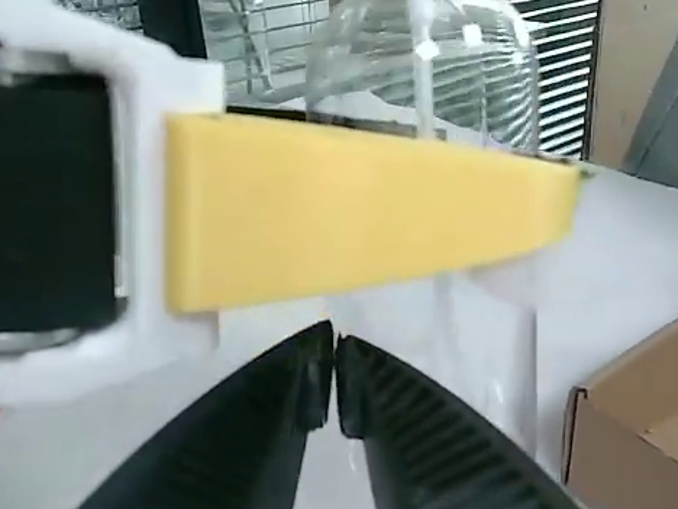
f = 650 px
The distance between the camera and point (306,412) comes out to 118 mm.
Point (419,425) lies at roughly 101 mm from the camera.
Depth-wise, of point (23,508) and point (501,444), the nearer is point (501,444).
Looking through the camera, point (658,260) is about 421 mm away.
Point (641,480) is at a depth of 249 mm.
The distance between the camera and point (268,461) comes out to 95 mm.
The distance separating point (306,412) and point (658,260) is roughly 374 mm.
